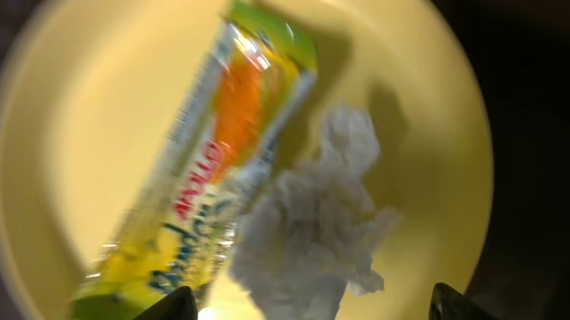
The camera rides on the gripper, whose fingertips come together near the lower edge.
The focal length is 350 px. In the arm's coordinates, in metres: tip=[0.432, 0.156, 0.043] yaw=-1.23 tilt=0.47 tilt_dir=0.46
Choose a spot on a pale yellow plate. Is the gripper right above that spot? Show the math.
Pale yellow plate: pixel (100, 70)
Going straight down, the gripper lands at: (308, 301)
Offset right in the image ≈ -0.090 m
Offset up in the image ≈ 0.086 m
Image right, in the arm's axes = (cos(yaw), sin(yaw)) = (cos(-1.23), sin(-1.23)) = (0.334, -0.942)
Image up, in the arm's axes = (-sin(yaw), cos(yaw)) = (0.942, 0.334)
Move = offset right × image right + offset up × image up = -0.090 × (0.334, -0.942) + 0.086 × (0.942, 0.334) = (0.051, 0.114) m
Goal = tip + move = (0.432, 0.156) + (0.051, 0.114) = (0.483, 0.270) m
Distance to move = √(0.051² + 0.114²) = 0.125 m
Lined up (within 0.02 m)? 0.125 ≥ 0.02, so no
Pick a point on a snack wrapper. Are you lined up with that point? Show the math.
Snack wrapper: pixel (166, 251)
Going straight down, the gripper lands at: (308, 301)
Offset right in the image ≈ -0.059 m
Offset up in the image ≈ 0.011 m
Image right, in the arm's axes = (cos(yaw), sin(yaw)) = (cos(-1.23), sin(-1.23)) = (0.334, -0.942)
Image up, in the arm's axes = (-sin(yaw), cos(yaw)) = (0.942, 0.334)
Move = offset right × image right + offset up × image up = -0.059 × (0.334, -0.942) + 0.011 × (0.942, 0.334) = (-0.009, 0.059) m
Goal = tip + move = (0.432, 0.156) + (-0.009, 0.059) = (0.423, 0.215) m
Distance to move = √((-0.009)² + 0.059²) = 0.060 m
Lined up (within 0.02 m)? 0.060 ≥ 0.02, so no
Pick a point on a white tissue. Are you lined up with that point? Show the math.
White tissue: pixel (311, 237)
Going straight down, the gripper lands at: (308, 301)
Offset right in the image ≈ 0.001 m
Offset up in the image ≈ 0.020 m
Image right, in the arm's axes = (cos(yaw), sin(yaw)) = (cos(-1.23), sin(-1.23)) = (0.334, -0.942)
Image up, in the arm's axes = (-sin(yaw), cos(yaw)) = (0.942, 0.334)
Move = offset right × image right + offset up × image up = 0.001 × (0.334, -0.942) + 0.020 × (0.942, 0.334) = (0.019, 0.006) m
Goal = tip + move = (0.432, 0.156) + (0.019, 0.006) = (0.451, 0.162) m
Distance to move = √(0.019² + 0.006²) = 0.01992 m
Lined up (within 0.02 m)? 0.01992 < 0.02, so yes
